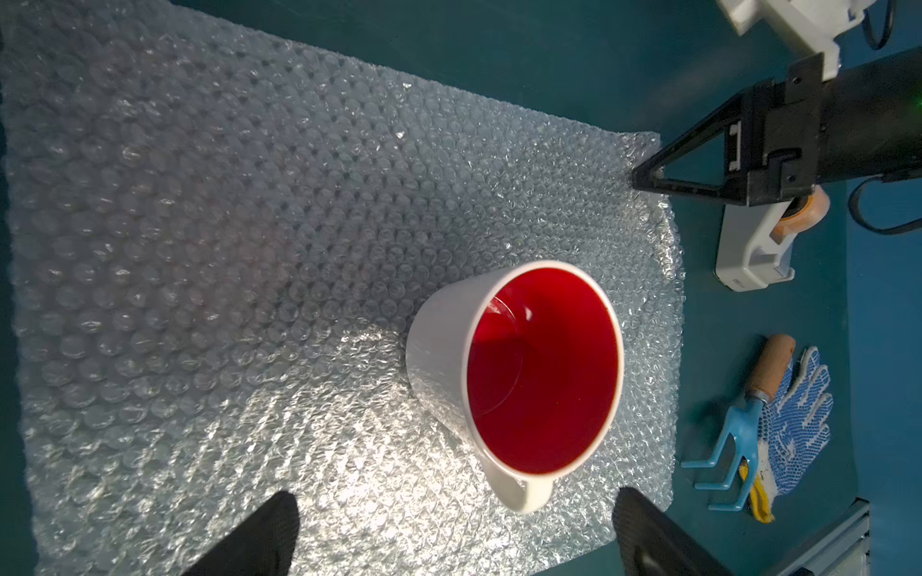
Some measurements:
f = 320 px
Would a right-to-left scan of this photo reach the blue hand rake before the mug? Yes.
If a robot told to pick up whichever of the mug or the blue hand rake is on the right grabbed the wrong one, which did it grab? The mug.
